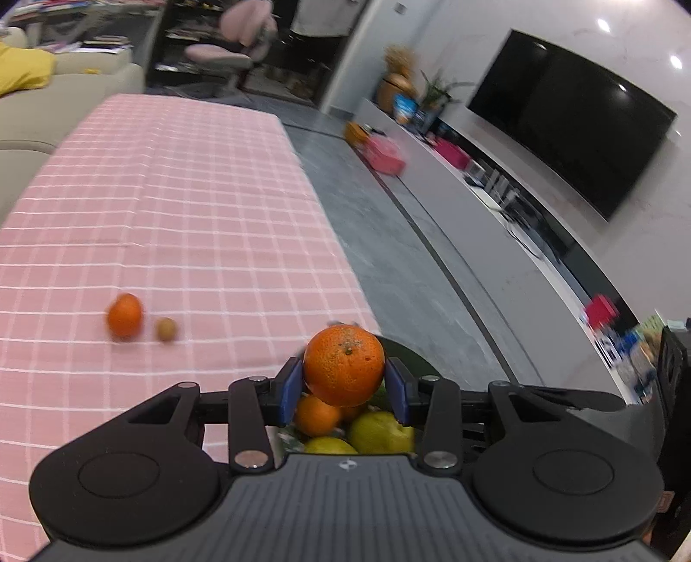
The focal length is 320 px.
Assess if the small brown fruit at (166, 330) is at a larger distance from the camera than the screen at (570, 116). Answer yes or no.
no

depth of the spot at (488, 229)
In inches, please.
59.6 in

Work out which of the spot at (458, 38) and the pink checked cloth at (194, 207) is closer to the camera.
the pink checked cloth at (194, 207)

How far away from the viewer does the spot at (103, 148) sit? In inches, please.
18.5 in

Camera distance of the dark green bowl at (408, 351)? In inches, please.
12.9 in

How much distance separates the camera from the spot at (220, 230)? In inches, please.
17.9 in

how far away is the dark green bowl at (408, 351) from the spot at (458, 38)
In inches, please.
104.1 in

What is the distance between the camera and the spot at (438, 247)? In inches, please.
64.5 in

